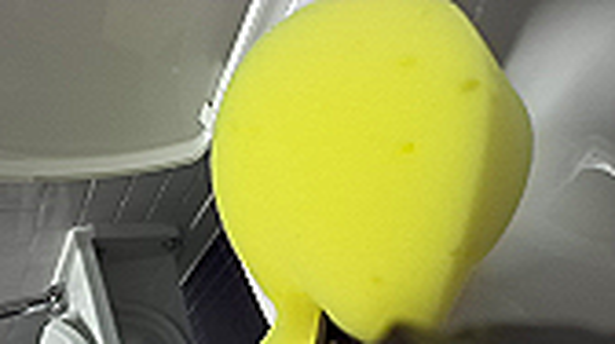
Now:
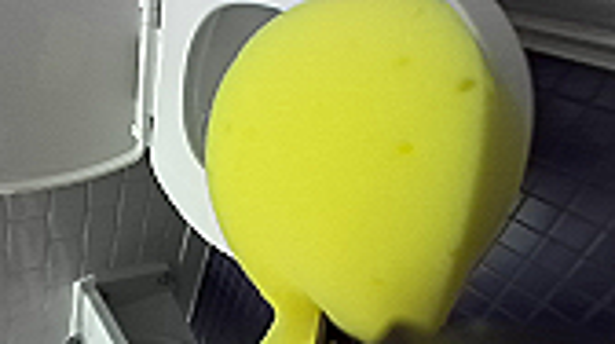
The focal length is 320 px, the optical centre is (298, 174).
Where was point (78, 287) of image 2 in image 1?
[72, 236]
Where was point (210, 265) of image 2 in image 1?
[222, 235]
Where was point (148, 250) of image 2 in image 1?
[160, 211]
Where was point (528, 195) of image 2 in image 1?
out of view
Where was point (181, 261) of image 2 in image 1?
[193, 226]
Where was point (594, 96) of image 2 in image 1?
out of view
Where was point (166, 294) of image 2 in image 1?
[167, 258]
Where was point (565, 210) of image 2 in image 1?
out of view
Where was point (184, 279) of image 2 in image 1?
[190, 245]
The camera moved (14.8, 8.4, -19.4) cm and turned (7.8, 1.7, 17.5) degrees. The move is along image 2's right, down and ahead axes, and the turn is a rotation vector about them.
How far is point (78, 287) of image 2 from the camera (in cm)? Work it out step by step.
In image 1: (72, 236)
Lens distortion: small
Without the rotation = (72, 236) rotated by (-7.8, -1.7, -17.5) degrees = (84, 357)
Disparity in y = 357 - 287 = 70 px
Pixels from centre = 357 - 174 = 183 px
Depth = (focal length × move down - pixels from centre × move ahead) / disparity = (320 × 8.4 - 183 × (-19.4)) / 70 = (2688 - (-3550.2)) / 70 = 6238.2 / 70 = 89.1 cm
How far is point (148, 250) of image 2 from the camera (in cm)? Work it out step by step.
In image 1: (160, 211)
Lens distortion: small
Without the rotation = (160, 211) rotated by (-7.8, -1.7, -17.5) degrees = (169, 300)
Disparity in y = 300 - 250 = 50 px
Pixels from centre = 300 - 174 = 126 px
Depth = (focal length × move down - pixels from centre × move ahead) / disparity = (320 × 8.4 - 126 × (-19.4)) / 50 = (2688 - (-2444.4)) / 50 = 5132.4 / 50 = 102.6 cm
